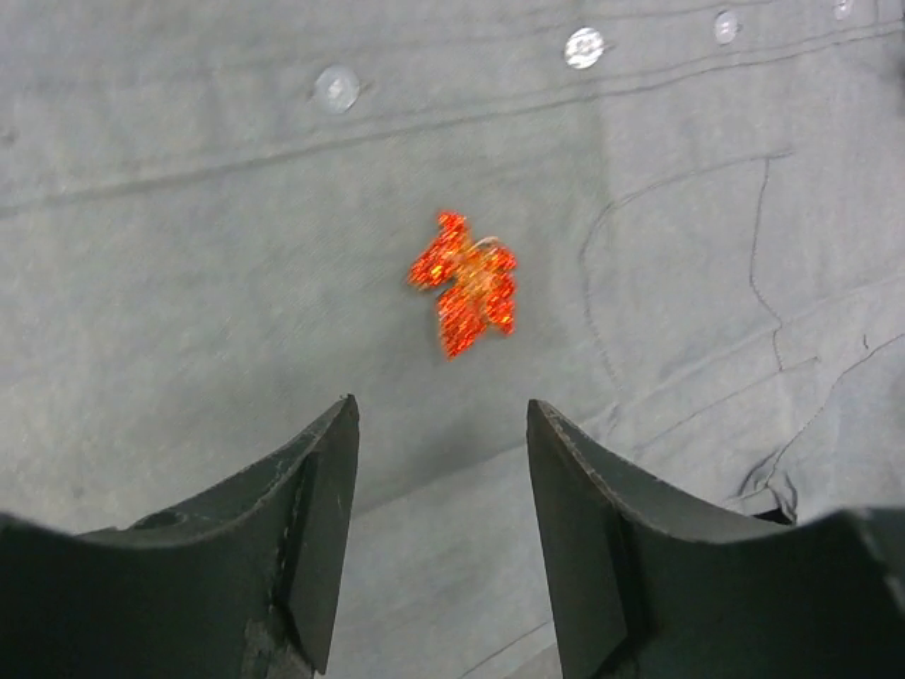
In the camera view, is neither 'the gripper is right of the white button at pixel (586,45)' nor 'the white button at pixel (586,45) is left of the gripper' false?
no
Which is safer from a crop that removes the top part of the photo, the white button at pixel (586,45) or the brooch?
the brooch
